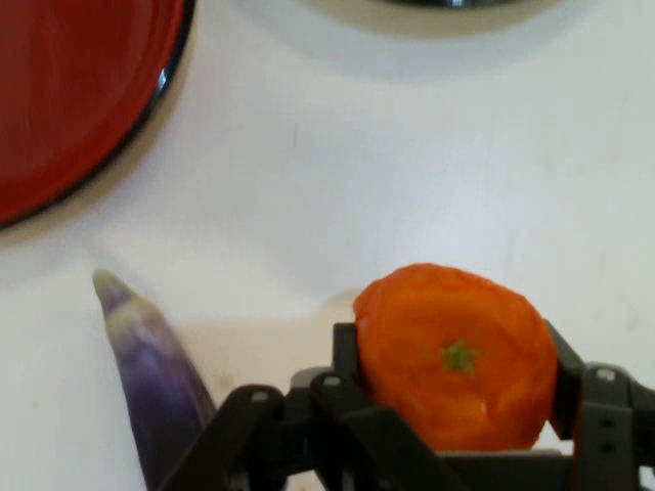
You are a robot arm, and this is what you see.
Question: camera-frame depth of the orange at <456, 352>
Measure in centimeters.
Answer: About 15.1 cm

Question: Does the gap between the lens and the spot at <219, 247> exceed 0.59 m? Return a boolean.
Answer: False

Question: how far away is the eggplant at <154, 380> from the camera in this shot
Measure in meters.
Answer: About 0.256 m

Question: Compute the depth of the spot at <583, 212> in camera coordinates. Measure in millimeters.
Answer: About 290 mm

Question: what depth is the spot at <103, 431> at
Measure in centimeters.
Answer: About 28.7 cm

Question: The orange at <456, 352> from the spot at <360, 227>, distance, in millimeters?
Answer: About 146 mm

